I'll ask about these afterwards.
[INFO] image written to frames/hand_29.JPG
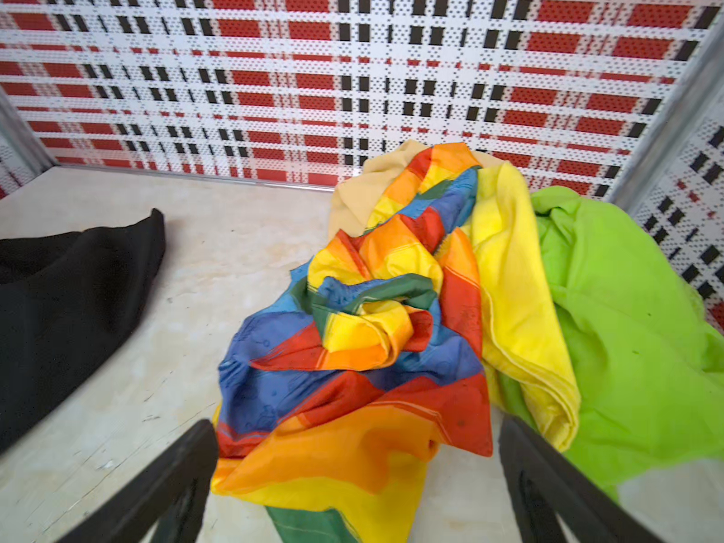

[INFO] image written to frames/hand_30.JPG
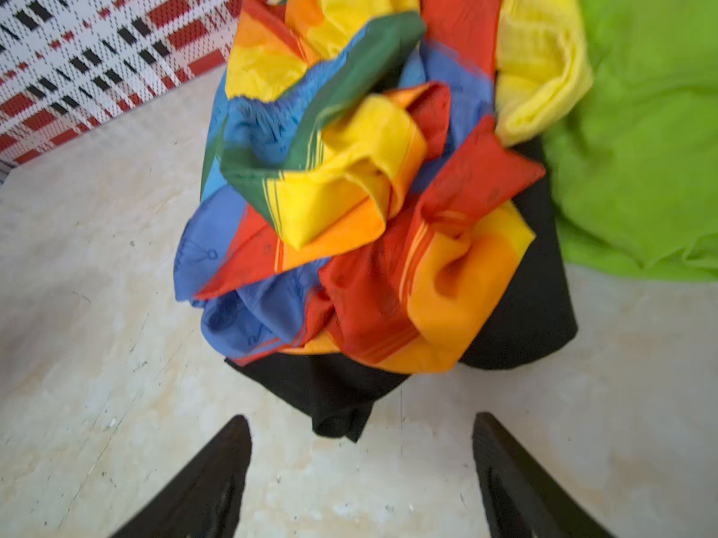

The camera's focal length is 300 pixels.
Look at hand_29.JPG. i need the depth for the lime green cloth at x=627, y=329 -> 0.242 metres
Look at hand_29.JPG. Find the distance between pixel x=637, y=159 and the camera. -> 0.494 metres
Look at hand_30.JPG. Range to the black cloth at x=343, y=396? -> 0.168 metres
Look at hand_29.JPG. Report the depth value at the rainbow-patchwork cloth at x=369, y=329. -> 0.241 metres
